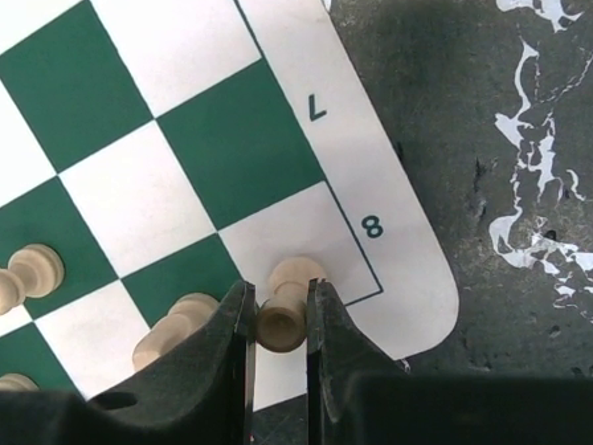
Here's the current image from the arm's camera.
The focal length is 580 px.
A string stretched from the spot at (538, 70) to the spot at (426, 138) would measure 32 millimetres.
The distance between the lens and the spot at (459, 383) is 34 millimetres.
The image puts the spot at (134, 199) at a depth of 172 millimetres.
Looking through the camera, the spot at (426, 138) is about 154 millimetres away.
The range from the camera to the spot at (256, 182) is 164 millimetres.
